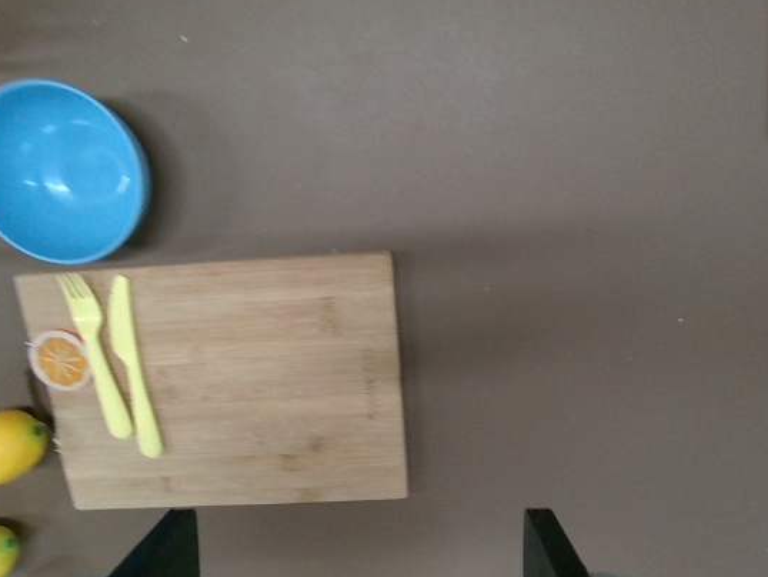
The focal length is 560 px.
Input: How far to the left or right of where the gripper is pointing is the orange near (57, 356)? No need to be exact. Don't use digits.
Output: Left two hundred ninety-four millimetres
Input: how far ahead of the gripper tips is the orange near (57, 356) along its axis
No need to be exact. Don't use digits.
Output: Three hundred twenty-seven millimetres
